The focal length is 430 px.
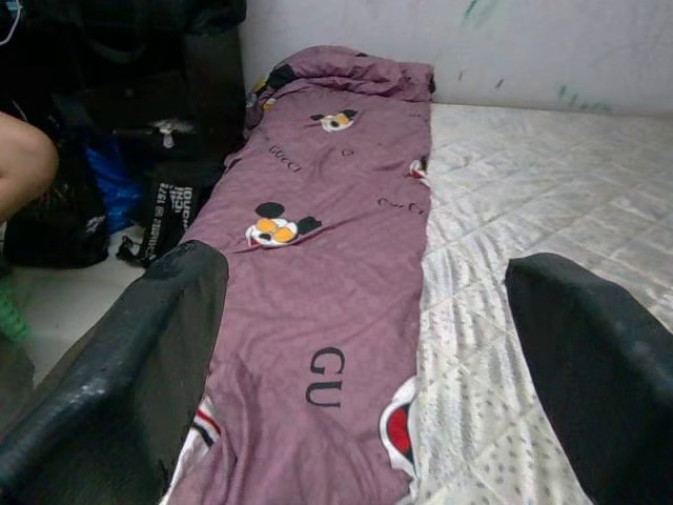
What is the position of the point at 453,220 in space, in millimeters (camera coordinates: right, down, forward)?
(229, -52, 835)

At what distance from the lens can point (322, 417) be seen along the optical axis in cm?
45.2

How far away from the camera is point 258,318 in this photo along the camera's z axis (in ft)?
1.98

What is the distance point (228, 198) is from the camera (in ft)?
2.84

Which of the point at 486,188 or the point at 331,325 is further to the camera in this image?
the point at 486,188

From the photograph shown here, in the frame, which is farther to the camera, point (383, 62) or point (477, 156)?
point (383, 62)

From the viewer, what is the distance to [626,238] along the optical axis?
2.618 ft

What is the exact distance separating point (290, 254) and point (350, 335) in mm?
210

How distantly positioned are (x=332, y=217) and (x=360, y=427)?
1.385 ft

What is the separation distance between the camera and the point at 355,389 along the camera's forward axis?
1.664 feet

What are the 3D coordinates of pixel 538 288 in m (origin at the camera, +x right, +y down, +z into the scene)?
(0.042, 0.009, 0.089)

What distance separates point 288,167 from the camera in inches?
37.41

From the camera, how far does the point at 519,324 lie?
9.9 centimetres

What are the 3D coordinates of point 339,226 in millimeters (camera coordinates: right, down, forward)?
(5, -38, 783)

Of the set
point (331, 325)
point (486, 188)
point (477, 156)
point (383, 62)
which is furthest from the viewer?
point (383, 62)

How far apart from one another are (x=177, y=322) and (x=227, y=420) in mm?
391

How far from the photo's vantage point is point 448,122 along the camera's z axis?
1.22m

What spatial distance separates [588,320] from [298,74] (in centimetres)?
134.6

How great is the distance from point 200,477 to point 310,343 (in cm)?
21.9

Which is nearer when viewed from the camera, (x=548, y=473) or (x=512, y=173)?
(x=548, y=473)

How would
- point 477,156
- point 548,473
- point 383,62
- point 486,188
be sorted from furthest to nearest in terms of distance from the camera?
point 383,62, point 477,156, point 486,188, point 548,473

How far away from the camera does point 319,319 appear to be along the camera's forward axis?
0.60 metres

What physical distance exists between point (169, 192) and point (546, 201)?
0.93 meters
